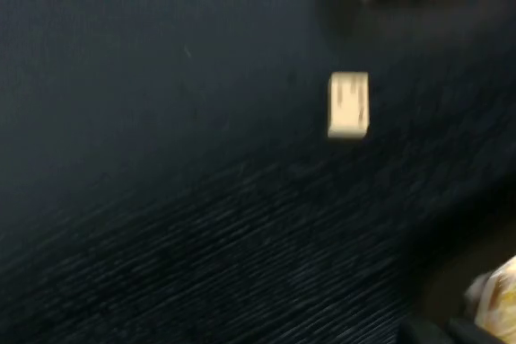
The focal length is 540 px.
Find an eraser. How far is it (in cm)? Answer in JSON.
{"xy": [349, 119], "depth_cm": 34.3}
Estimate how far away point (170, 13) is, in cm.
35.8
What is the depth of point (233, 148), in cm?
34.1
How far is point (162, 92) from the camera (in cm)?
34.7
